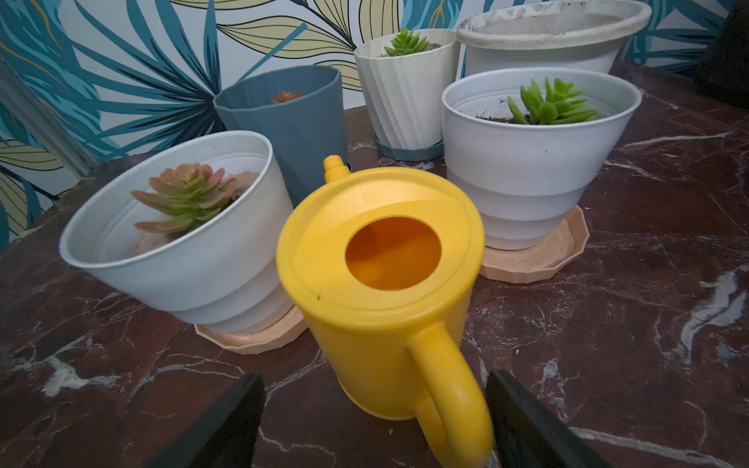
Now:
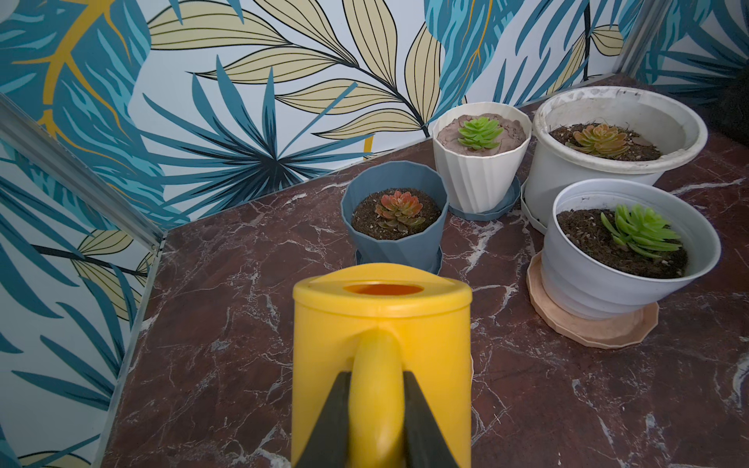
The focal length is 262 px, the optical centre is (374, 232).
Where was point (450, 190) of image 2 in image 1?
[375, 120]
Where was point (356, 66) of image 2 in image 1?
[304, 4]
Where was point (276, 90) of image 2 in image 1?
[218, 18]
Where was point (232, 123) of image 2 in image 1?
[172, 50]
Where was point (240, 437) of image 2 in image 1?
[42, 343]
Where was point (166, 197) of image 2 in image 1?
[103, 126]
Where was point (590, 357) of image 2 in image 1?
[490, 292]
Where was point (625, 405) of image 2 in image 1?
[521, 348]
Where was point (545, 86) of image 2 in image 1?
hidden
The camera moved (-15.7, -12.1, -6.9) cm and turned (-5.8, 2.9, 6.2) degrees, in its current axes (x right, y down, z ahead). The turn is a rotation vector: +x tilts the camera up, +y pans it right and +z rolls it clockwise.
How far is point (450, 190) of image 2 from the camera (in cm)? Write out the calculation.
In image 1: (375, 120)
Lens distortion: small
Without the rotation = (375, 120) rotated by (5.8, -2.9, -6.2) degrees = (347, 88)
Disparity in x = 347 - 450 = -103 px
Pixels from centre = 347 - 374 = -27 px
Depth = (focal length × move right - pixels from centre × move ahead) / disparity = (262 × (-15.7) - (-27) × (-6.9)) / (-103) = (-4113.4 - 186.3) / (-103) = -4299.7 / (-103) = 41.7 cm
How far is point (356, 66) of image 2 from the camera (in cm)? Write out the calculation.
In image 1: (304, 4)
Lens distortion: small, but non-square pixels can throw off triangulation
Depth by eye ≈ 49.1 cm
